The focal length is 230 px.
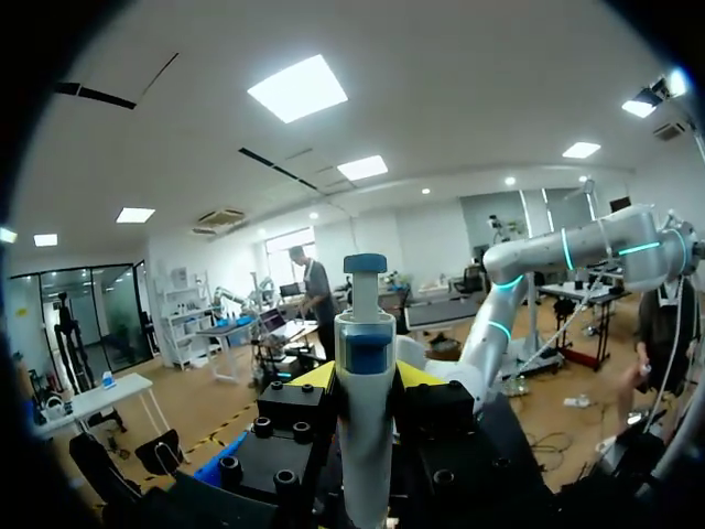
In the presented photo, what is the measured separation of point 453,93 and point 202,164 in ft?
8.37

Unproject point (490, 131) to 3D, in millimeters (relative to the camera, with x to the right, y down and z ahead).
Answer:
(1544, -1754, 2141)

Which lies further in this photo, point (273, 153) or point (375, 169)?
point (375, 169)

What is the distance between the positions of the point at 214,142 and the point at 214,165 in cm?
44.9

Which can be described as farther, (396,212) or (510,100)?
(396,212)

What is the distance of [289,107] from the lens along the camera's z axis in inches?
55.26

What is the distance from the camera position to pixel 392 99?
62.75 inches

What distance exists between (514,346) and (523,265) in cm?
229.2

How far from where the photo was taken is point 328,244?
5608 mm

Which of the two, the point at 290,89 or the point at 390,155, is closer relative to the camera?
the point at 290,89

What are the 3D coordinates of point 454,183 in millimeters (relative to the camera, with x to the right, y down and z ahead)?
(1690, -1722, 3900)

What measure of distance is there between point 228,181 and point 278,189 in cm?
85.1

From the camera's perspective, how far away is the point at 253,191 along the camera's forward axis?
9.750 ft

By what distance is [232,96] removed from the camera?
3.653ft

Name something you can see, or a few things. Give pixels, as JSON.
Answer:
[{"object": "pipette", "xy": [365, 319]}]

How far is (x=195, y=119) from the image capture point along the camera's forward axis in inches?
45.71

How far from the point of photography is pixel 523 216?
4.64 meters

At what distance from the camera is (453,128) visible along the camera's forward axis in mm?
2122
